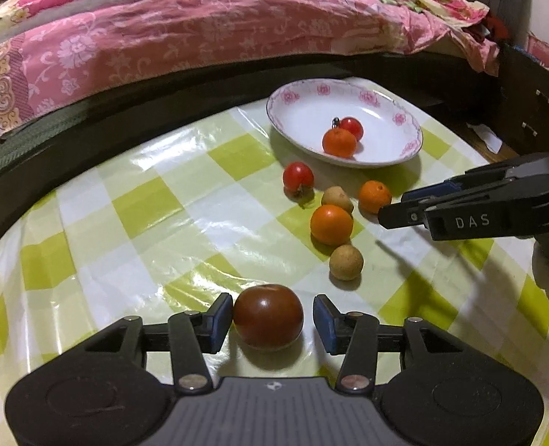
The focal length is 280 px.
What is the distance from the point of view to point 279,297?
0.138m

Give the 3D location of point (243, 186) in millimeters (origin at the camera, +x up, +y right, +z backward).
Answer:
(34, -29, -257)

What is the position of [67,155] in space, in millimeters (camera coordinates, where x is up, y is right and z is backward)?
(79, -231, -237)

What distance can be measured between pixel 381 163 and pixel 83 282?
0.915ft

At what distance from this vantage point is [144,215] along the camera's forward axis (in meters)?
0.228

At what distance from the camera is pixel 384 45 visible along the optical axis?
426 mm

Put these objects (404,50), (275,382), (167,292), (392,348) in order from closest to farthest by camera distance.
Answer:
1. (275,382)
2. (392,348)
3. (167,292)
4. (404,50)

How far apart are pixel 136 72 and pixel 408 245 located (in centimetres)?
32.7

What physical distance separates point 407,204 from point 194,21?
0.295 meters

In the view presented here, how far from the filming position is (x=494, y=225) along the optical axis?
0.106 meters

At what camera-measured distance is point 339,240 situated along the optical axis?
0.685 ft

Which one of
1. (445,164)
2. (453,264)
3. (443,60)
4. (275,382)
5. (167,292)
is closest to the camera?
(275,382)

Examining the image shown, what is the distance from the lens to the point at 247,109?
1.083 feet

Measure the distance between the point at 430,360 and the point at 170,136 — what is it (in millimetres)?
315

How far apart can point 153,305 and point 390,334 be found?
0.514 feet

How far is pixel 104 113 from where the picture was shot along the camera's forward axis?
0.811 feet

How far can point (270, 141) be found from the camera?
302 millimetres

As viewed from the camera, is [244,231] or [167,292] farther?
[244,231]

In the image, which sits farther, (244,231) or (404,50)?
(404,50)

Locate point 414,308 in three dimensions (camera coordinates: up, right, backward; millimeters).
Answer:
(-65, 109, -186)

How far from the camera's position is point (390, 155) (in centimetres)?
28.7

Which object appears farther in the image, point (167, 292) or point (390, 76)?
point (390, 76)

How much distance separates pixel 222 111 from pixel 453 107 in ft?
3.074
